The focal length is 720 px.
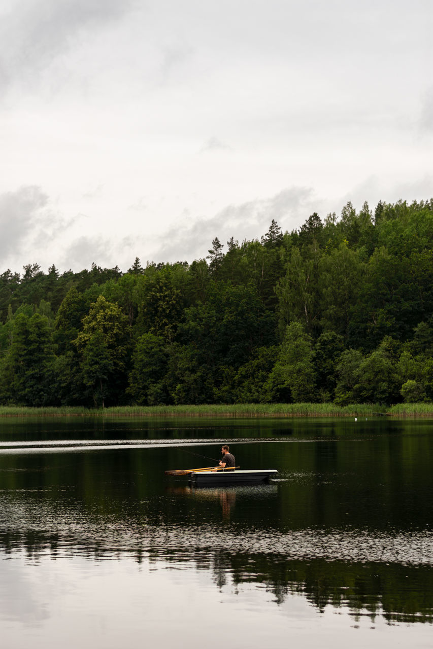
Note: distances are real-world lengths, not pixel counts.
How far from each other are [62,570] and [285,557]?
5872mm

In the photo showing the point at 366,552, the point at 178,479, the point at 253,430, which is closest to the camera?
the point at 366,552

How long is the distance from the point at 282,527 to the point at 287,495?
7.63m

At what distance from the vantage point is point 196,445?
5600 centimetres

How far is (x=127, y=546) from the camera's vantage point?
21.2 metres

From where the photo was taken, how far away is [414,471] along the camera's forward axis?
3847 centimetres

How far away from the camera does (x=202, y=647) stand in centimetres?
1290

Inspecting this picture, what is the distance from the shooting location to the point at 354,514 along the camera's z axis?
2614cm

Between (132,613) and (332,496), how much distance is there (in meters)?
17.5

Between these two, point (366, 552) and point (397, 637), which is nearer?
point (397, 637)

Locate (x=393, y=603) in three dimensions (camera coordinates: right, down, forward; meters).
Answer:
(3.73, 5.89, 15.11)

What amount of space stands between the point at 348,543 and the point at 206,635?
8716mm

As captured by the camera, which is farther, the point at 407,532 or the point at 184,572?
the point at 407,532

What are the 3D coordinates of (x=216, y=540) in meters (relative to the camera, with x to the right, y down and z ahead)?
(0.00, 6.59, 21.84)

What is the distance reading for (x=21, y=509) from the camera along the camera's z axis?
2834 centimetres

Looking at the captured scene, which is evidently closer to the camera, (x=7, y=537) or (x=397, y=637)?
(x=397, y=637)

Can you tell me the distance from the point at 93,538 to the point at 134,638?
369 inches

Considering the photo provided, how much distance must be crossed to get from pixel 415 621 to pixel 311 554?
6009mm

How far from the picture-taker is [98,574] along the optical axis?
17.9 m

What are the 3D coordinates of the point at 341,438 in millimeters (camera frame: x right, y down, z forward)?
(10873, 9967, 62438)

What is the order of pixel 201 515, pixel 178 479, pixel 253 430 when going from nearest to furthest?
pixel 201 515
pixel 178 479
pixel 253 430

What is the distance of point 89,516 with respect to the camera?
26.6 meters

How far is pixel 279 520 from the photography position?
82.2 feet
